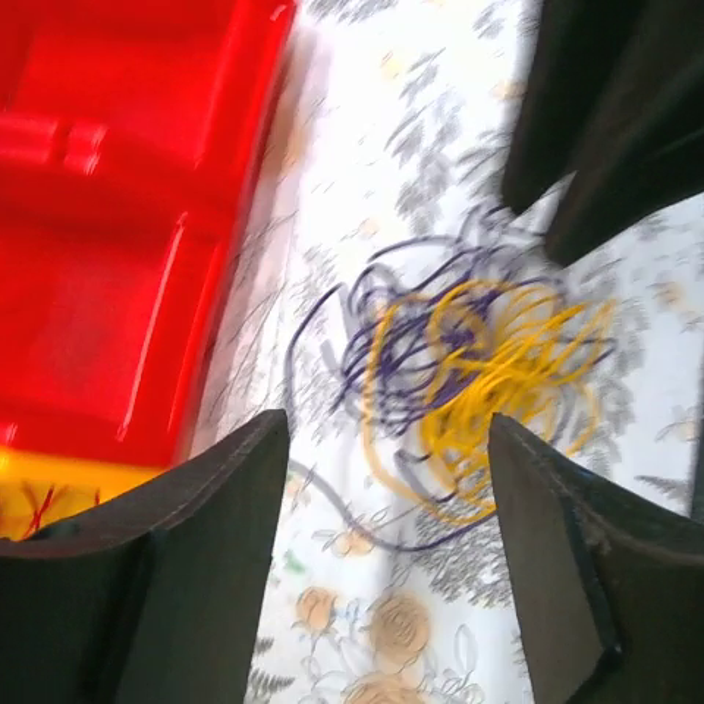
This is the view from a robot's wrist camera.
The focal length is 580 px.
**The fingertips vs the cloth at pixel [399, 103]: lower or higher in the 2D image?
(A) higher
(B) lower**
(B)

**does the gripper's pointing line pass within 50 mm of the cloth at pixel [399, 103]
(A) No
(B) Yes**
(B)

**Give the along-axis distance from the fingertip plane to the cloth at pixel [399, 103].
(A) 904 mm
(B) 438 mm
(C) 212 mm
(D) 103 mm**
(C)

